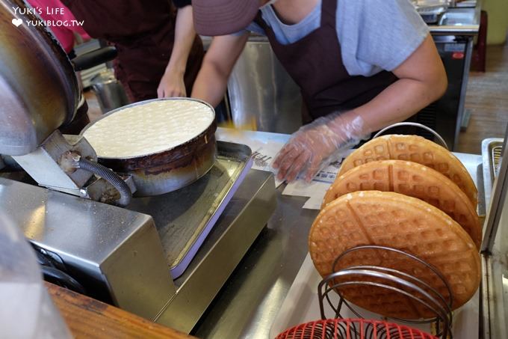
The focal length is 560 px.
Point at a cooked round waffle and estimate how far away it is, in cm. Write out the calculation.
Location: (401, 236)
Edges: (313, 224), (479, 275)
Span in the image = sqrt((479 - 313)^2 + (275 - 224)^2) = 174 px
Real span ≈ 19.2 cm
Distance from the camera = focal length * real span / span in the image = 560 * 19.2 / 174 = 61.8 cm
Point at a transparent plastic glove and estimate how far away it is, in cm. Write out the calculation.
Location: (317, 146)
Edges: (277, 172), (361, 118)
Span in the image = sqrt((361 - 277)^2 + (172 - 118)^2) = 100 px
Real span ≈ 18.3 cm
Distance from the camera = focal length * real span / span in the image = 560 * 18.3 / 100 = 102.5 cm
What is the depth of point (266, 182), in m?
0.836
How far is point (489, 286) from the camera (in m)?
0.675
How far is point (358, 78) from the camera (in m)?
1.121
